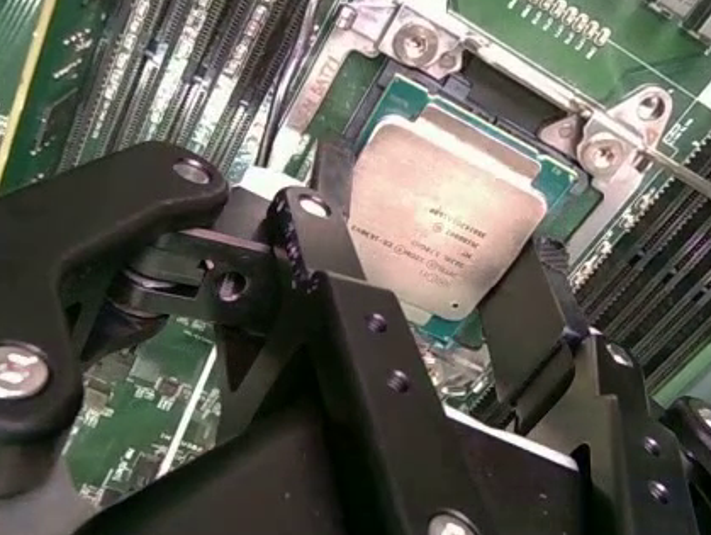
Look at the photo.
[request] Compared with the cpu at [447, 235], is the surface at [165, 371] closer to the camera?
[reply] No.
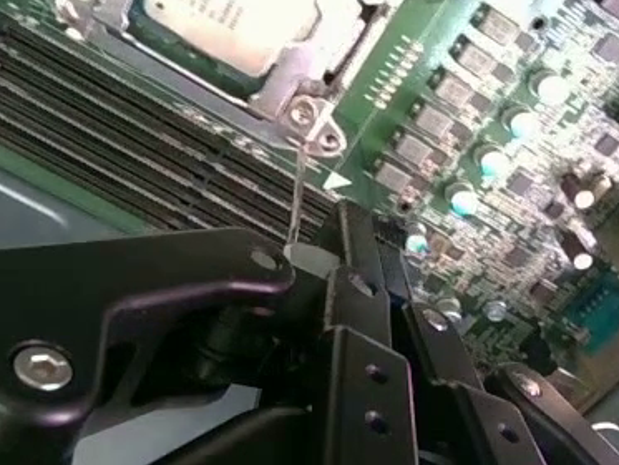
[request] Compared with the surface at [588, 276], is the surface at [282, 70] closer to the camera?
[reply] Yes.
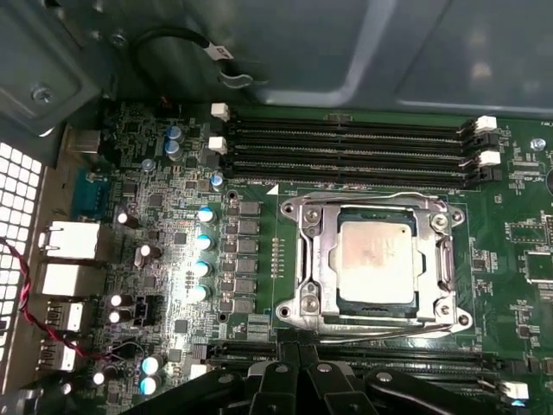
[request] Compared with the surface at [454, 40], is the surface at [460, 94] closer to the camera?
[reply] No.
